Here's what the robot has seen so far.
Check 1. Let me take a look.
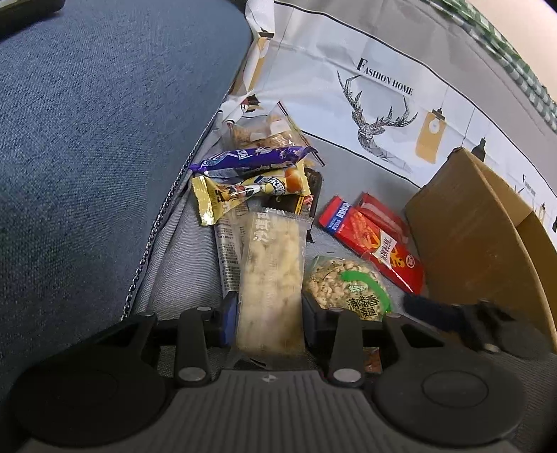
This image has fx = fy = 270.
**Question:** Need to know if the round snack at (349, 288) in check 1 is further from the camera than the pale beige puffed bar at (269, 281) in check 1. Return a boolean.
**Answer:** true

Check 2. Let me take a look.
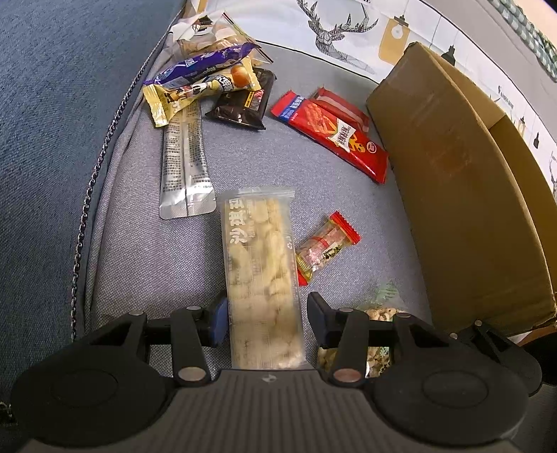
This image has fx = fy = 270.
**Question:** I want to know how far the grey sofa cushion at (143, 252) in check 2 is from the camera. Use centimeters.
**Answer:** 15.5 cm

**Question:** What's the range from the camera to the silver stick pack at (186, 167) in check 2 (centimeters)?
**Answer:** 19.5 cm

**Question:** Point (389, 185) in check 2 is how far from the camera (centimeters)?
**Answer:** 28.0 cm

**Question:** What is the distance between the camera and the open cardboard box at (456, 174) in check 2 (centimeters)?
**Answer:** 20.5 cm

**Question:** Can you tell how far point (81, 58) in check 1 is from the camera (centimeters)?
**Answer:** 6.1 cm

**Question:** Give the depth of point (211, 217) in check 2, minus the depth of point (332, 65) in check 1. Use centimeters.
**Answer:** -26.1 cm

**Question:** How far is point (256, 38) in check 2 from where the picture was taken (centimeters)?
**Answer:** 34.9 cm

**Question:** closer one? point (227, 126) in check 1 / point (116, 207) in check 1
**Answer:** point (116, 207) in check 1

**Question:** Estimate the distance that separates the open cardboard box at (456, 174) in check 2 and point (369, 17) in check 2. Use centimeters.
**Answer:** 43.9 cm

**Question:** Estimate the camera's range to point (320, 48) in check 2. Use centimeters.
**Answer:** 40.1 cm

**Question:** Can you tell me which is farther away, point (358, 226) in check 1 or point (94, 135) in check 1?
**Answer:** point (358, 226) in check 1

